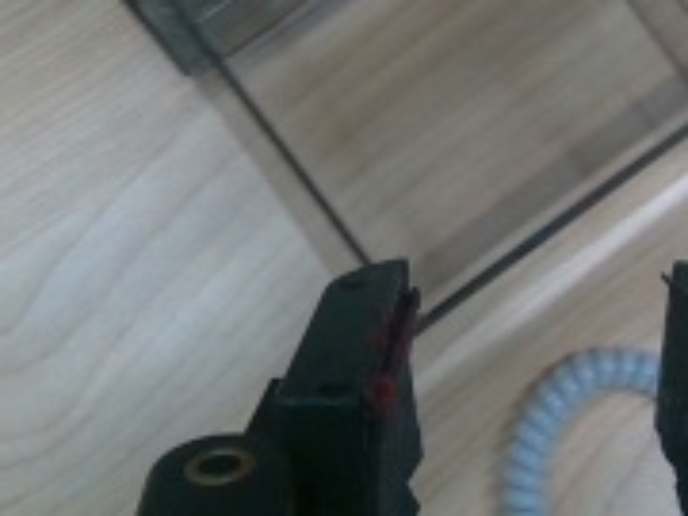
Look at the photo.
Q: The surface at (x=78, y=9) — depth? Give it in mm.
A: 215 millimetres
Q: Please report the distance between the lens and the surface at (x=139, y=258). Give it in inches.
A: 7.9 inches
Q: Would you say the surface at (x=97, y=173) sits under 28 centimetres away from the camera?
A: yep
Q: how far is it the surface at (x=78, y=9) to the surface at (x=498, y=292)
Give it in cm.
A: 12.4 centimetres
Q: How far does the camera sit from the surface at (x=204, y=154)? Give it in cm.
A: 20.2 centimetres
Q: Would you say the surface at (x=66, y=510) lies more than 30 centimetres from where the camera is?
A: nope
